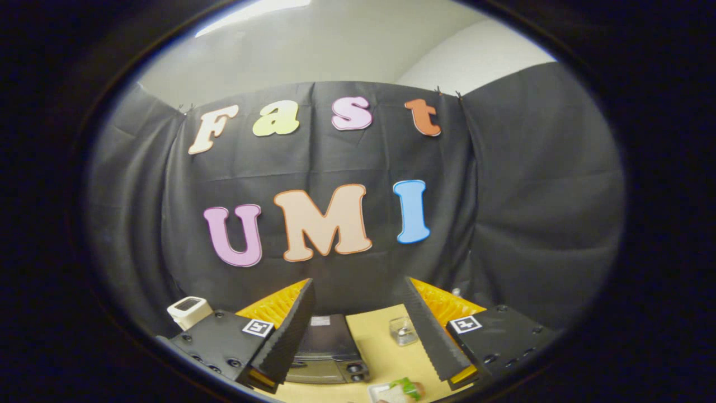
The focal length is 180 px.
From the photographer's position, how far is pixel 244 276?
61.7cm

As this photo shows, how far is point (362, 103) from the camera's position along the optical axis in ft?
2.443

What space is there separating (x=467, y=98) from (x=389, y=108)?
530 millimetres

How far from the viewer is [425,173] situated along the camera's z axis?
0.807 metres

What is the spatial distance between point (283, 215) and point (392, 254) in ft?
1.596

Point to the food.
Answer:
(404,387)

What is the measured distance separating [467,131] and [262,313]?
1.177 m

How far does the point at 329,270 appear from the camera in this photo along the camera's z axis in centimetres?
69.2

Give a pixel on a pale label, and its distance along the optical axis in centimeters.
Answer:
(320, 321), 39.5 centimeters

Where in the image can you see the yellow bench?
(380,347)

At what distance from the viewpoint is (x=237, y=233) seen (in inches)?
24.72

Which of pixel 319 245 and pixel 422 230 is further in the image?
pixel 422 230

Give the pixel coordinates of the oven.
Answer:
[330, 352]

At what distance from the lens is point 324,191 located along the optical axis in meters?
0.706

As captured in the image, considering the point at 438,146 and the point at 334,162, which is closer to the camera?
the point at 334,162

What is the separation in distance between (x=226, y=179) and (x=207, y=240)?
0.328 metres

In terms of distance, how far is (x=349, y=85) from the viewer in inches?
29.33

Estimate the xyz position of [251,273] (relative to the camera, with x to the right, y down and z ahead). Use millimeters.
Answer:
(-464, 311, 626)

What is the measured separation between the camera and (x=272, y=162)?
26.39 inches

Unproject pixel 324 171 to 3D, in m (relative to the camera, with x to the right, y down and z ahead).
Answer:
(-0.152, -0.172, 0.710)
